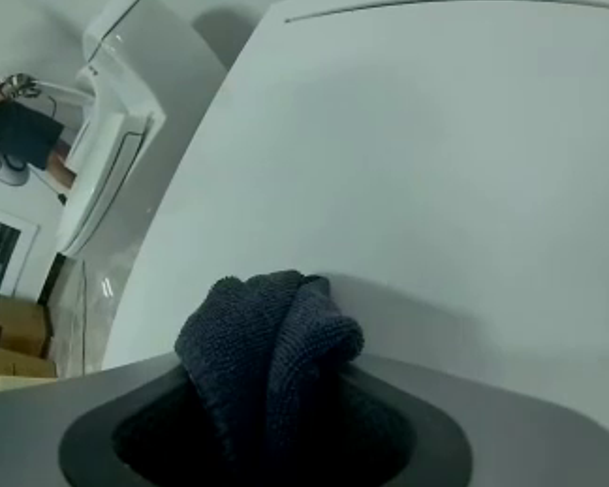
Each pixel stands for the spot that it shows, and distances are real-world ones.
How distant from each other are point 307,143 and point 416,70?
0.077 metres

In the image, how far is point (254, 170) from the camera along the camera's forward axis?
0.191m

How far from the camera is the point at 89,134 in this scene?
1.206 metres

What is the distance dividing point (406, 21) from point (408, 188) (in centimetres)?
11.8

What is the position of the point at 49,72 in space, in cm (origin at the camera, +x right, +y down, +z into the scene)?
(-180.7, -119.1, 131.8)

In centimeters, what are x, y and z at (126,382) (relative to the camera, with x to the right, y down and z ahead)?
(-4.9, 4.1, 6.9)

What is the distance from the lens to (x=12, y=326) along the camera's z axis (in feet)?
4.823

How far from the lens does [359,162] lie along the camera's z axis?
14.4 centimetres

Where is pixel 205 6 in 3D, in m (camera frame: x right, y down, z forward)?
(-0.282, -0.711, 0.645)

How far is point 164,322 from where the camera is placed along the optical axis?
0.206 m

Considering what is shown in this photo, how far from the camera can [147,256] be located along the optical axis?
0.248 meters

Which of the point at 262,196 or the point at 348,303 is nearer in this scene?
the point at 348,303

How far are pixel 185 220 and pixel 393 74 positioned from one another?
191 mm

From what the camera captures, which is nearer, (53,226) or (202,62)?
(202,62)

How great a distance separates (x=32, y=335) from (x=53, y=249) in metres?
0.810

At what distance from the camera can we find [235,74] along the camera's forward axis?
249 millimetres

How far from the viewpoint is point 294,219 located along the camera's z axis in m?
0.160

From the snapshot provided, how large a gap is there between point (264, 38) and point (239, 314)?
0.886 ft

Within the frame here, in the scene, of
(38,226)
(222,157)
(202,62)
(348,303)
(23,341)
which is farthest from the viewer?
(38,226)

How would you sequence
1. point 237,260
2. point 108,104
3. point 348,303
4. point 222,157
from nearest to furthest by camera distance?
point 348,303, point 237,260, point 222,157, point 108,104

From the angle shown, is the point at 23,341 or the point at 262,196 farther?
the point at 23,341

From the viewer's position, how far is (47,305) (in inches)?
78.65

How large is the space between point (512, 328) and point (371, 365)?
0.052 meters
